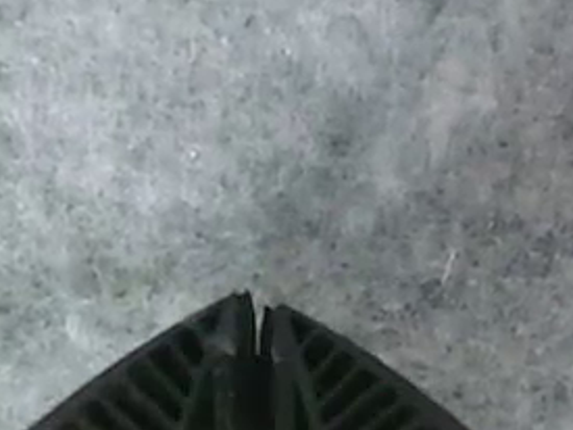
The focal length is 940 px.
Please give distance of the spot at (26, 341) from the spot at (226, 26). (in millimetres) Number only.
Answer: 55
Check: the spot at (430, 199) nearer than 79 mm to camera?
Answer: nope
how far away is the spot at (296, 251) from the camera in this shot
(in millimetres) Number only.
Answer: 142
I need to know which of the spot at (26, 341) and the spot at (301, 376) is farther from the camera.
Answer: spot at (26, 341)
Distance of the spot at (280, 320) from the lens, in millimetres? Number only.
Answer: 127
How far is the spot at (226, 26) from where the picture was taken, in millimetres? Number only.
Answer: 139
